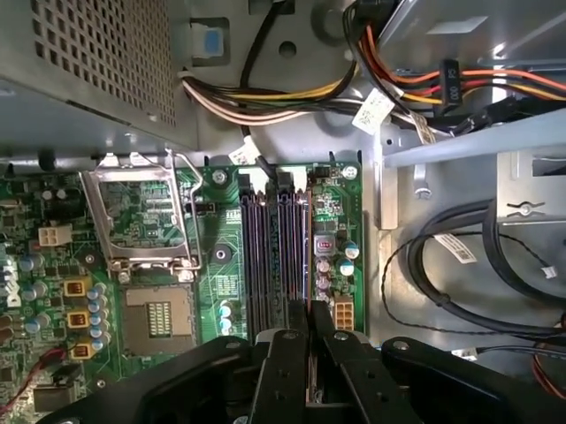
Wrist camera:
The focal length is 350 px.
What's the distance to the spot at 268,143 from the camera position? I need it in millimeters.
Its depth is about 199 mm.
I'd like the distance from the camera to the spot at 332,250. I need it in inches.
It's 7.4 in away.
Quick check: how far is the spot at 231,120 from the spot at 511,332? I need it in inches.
7.5 in
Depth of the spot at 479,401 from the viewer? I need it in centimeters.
Around 8.5 cm.
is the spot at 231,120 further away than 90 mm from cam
yes
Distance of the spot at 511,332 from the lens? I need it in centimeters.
The camera is 19.0 cm from the spot at 511,332.
